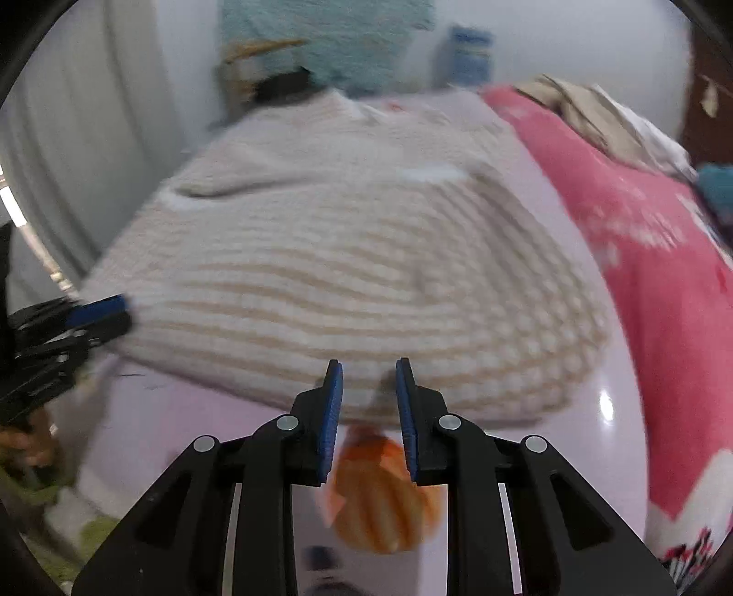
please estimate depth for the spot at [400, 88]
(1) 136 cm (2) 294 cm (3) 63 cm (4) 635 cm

(1)

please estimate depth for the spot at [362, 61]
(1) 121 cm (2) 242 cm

(1)

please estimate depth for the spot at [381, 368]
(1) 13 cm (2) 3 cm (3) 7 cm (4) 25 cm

(1)

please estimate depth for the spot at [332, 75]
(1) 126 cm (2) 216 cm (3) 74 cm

(1)

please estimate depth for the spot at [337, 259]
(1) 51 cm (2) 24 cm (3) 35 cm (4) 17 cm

(4)

